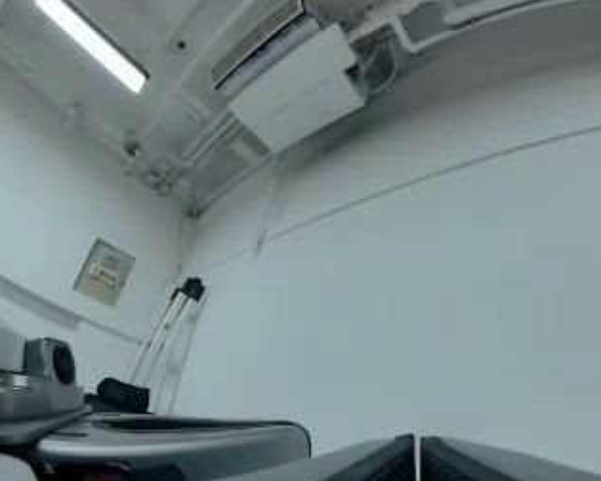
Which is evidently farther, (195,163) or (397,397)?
(195,163)

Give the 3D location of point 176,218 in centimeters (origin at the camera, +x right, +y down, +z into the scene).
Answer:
(-155.6, -29.2, 381.8)

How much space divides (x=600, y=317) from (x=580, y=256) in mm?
181

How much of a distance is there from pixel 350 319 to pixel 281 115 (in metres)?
1.515

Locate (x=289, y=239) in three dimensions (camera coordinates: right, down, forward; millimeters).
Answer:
(-66, -6, 1710)

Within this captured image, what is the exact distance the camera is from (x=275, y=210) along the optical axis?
2095mm

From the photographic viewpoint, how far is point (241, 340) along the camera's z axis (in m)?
1.523

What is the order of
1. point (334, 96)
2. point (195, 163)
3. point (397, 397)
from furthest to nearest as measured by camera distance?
point (195, 163) → point (334, 96) → point (397, 397)

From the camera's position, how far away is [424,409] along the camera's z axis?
0.618 m

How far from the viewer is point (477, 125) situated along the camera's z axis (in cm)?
110.1

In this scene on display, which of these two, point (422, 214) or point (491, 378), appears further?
point (422, 214)

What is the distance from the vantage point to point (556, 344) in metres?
0.448

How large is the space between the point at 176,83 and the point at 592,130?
105.03 inches

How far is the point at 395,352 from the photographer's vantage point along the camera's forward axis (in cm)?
78.6

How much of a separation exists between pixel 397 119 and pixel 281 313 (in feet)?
4.205

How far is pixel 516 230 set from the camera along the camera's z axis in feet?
2.276

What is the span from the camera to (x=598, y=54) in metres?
0.805

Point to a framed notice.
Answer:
(105, 264)
